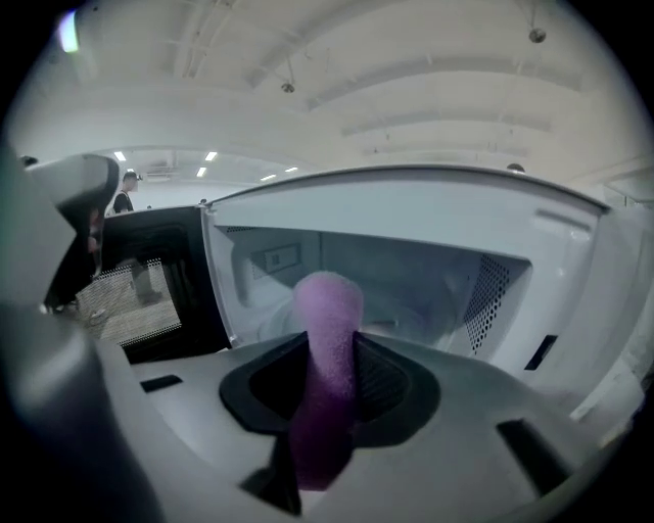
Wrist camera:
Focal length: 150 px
Q: nearer the camera? pixel (385, 130) or pixel (262, 137)
A: pixel (262, 137)
Q: Depth estimate for pixel (282, 119), please. Measure in m. Digits only.
A: 2.85
Q: Give me the depth of pixel (431, 135). Measure in m. Digits only.
A: 3.08
Q: Give the depth of pixel (306, 120) relative to the camera. Measure in m. Digits only.
A: 3.23
Q: Which sits closer to the camera, pixel (400, 144) or pixel (197, 190), in this frame?
A: pixel (400, 144)
Q: I need the actual distance from pixel (282, 119) to pixel (400, 144), not the on-screen one. Measure in m. Digits only.
A: 3.46
